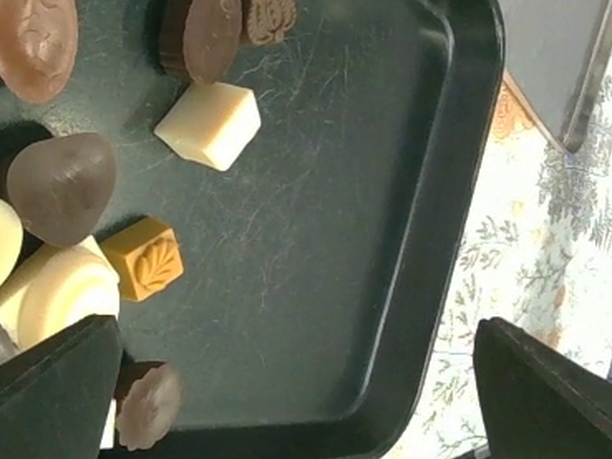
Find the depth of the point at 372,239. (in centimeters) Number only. 35.4
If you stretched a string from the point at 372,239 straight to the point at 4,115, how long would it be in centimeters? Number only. 19.8
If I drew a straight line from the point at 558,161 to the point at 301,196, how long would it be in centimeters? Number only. 28.7
